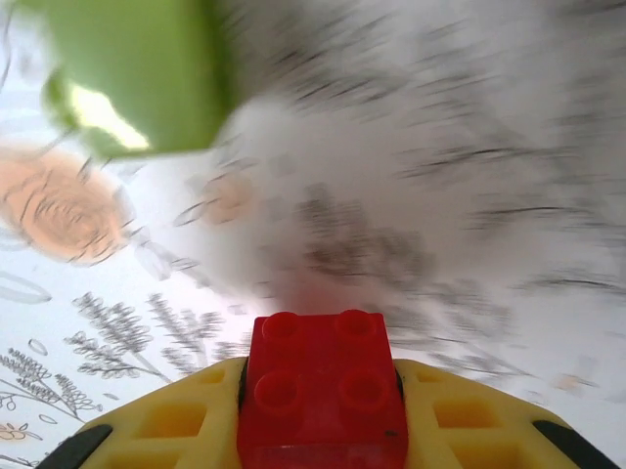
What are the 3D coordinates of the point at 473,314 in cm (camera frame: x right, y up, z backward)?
(5.0, -2.6, -12.1)

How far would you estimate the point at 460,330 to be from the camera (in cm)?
12.5

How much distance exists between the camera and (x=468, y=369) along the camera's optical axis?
0.135 meters

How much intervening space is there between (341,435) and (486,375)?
0.304 feet

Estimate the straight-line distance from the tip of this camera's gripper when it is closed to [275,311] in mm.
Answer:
29

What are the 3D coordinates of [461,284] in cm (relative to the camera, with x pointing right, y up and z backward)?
(4.4, -1.5, -11.5)

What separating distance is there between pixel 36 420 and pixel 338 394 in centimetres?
12.8

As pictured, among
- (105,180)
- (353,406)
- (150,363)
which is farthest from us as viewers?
(150,363)

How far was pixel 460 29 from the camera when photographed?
3.13 inches

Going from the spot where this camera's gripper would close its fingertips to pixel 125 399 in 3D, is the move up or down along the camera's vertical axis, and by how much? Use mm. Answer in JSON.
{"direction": "down", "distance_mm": 22}

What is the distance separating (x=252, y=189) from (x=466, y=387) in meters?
0.064

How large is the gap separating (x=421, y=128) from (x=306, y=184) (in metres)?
0.030

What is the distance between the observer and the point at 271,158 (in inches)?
3.59

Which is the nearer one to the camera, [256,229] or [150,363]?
[256,229]

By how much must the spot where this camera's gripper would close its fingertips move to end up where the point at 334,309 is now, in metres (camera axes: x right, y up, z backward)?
(0.004, 0.013, -0.023)

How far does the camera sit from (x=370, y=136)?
0.090 m

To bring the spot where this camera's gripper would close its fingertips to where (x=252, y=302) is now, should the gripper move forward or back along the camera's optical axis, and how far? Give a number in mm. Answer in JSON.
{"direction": "forward", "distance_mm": 20}

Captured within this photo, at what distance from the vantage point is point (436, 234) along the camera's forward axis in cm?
10.5

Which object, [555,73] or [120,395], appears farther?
[120,395]

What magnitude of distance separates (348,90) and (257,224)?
0.131 ft

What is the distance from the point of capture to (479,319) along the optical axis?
0.402 feet

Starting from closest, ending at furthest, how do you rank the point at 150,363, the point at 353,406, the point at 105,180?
the point at 353,406, the point at 105,180, the point at 150,363

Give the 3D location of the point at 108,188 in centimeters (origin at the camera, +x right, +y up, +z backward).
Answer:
(-5.1, 1.1, -9.2)

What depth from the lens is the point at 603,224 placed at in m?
0.107

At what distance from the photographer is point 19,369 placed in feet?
0.398

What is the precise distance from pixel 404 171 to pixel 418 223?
0.016 metres

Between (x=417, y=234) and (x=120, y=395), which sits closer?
(x=417, y=234)
